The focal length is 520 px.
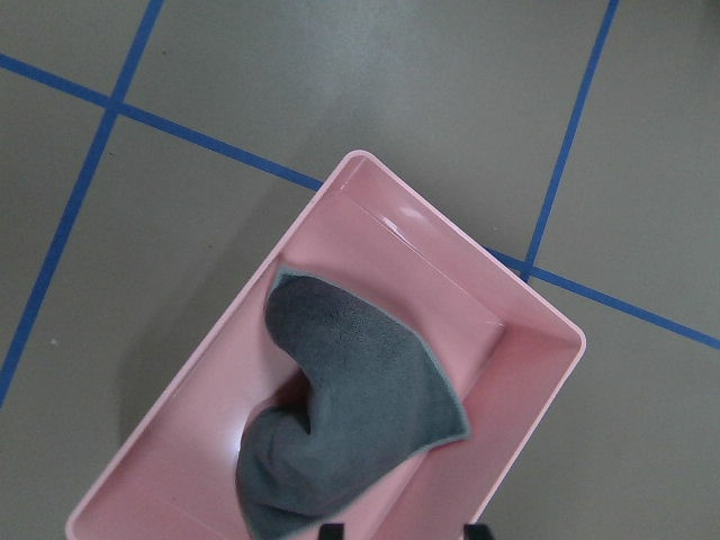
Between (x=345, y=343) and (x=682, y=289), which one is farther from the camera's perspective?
(x=682, y=289)

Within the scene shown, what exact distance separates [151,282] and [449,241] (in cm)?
25.0

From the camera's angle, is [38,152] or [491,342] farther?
[491,342]

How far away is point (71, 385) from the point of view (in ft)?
1.383

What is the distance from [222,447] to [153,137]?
10.58 inches

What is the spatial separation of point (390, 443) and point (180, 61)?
0.377 m

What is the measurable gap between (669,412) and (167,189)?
55.8 centimetres

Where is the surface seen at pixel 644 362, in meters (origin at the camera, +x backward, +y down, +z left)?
(-0.553, 0.101, -0.301)

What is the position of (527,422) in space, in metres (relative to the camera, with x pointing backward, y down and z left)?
(-0.417, 0.124, -0.133)

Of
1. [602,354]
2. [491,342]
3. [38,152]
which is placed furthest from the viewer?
[602,354]

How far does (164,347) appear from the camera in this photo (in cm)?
43.8

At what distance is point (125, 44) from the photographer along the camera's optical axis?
0.432 metres

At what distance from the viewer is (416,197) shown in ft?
1.268

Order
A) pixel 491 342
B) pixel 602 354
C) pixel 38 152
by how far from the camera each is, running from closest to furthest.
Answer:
pixel 38 152 → pixel 491 342 → pixel 602 354

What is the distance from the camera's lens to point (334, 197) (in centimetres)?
46.7

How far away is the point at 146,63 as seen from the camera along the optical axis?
0.436 metres

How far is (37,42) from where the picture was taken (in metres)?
0.416

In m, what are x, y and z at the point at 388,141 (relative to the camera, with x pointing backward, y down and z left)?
(-0.486, -0.119, -0.025)

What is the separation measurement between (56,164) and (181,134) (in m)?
0.101

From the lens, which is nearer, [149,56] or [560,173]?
[149,56]

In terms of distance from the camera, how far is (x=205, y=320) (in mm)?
446

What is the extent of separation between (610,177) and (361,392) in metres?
0.342

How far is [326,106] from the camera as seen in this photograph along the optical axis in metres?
0.472
